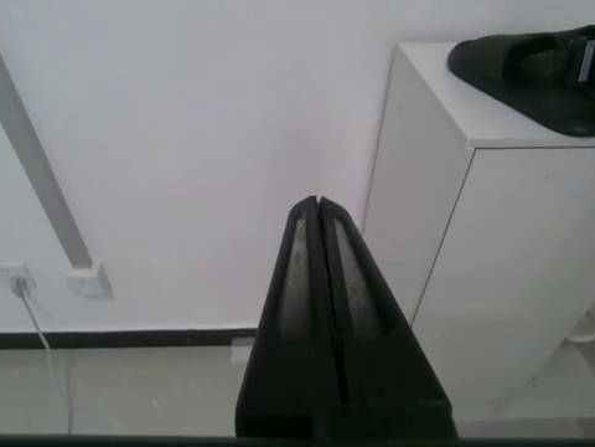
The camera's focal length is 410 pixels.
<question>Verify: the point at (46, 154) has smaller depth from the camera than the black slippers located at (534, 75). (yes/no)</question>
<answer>No</answer>
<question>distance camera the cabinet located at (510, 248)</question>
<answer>The depth is 39.1 centimetres.</answer>
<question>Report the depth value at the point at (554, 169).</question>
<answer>Around 33.2 centimetres.</answer>
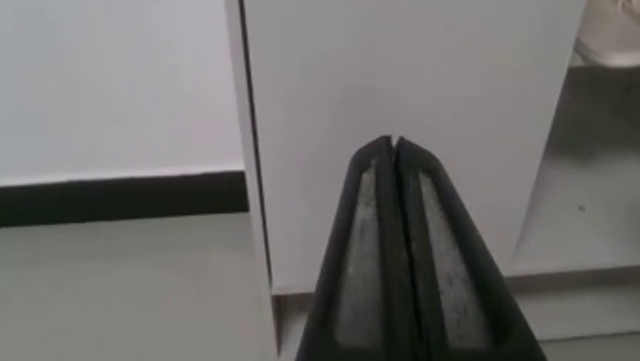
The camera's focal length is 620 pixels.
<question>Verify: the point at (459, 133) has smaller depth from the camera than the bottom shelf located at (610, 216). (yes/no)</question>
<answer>Yes</answer>
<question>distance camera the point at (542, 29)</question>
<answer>The depth is 38.1 centimetres.</answer>
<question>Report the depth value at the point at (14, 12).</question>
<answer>Around 59.3 centimetres.</answer>
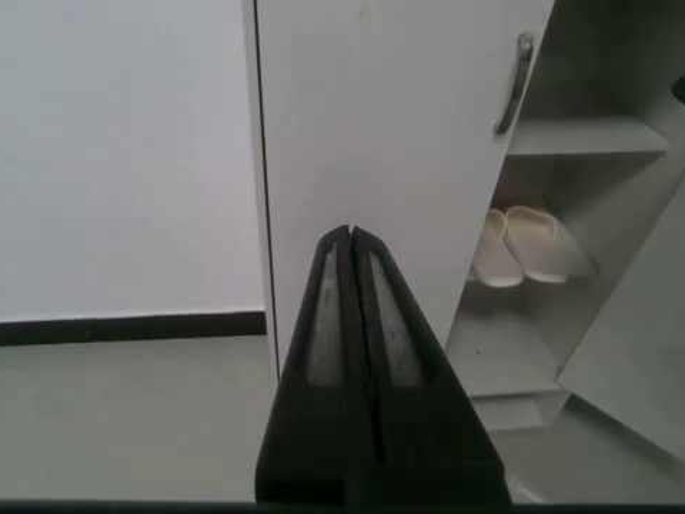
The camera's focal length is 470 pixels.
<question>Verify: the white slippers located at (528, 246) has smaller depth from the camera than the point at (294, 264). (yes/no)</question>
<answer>No</answer>
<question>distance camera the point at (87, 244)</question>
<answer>The depth is 70.5 centimetres.</answer>
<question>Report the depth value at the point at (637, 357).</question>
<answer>Around 60.1 centimetres.</answer>
